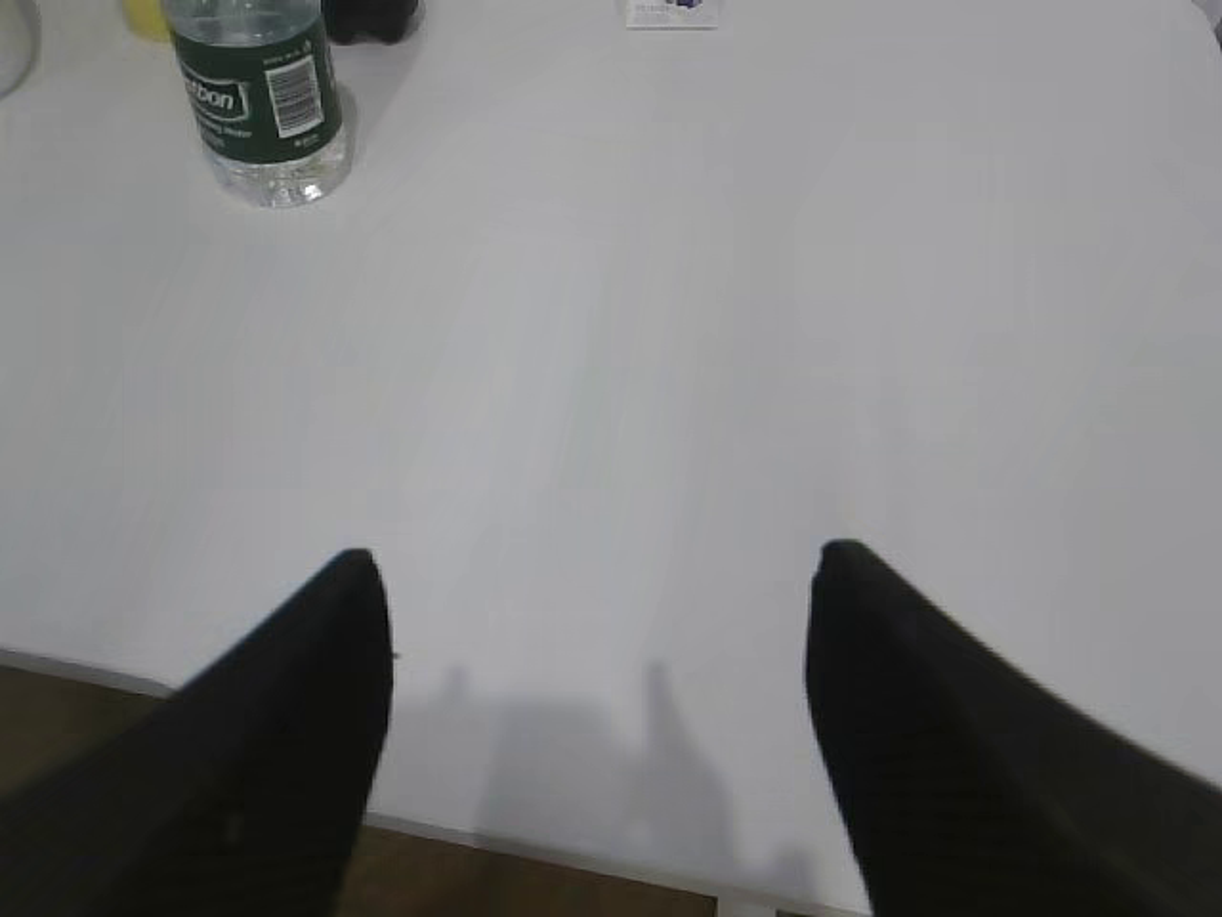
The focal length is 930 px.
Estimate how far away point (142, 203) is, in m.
0.389
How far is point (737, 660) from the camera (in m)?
0.292
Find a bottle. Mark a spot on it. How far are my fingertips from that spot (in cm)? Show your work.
Where the fingertips would meet: at (606, 620), depth: about 12.1 cm
Bottle: at (252, 56), depth: about 34.0 cm
Ahead = object depth - fingertip depth = 34.0 - 12.1 = 21.9 cm
Right of the fingertips: about -12.9 cm
Down from the fingertips: about -15.7 cm
Distance = sqrt(ahead^2 + right^2 + down^2) = sqrt(21.9^2 + (-12.9)^2 + (-15.7)^2) = 29.9 cm
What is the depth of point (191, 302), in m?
0.360
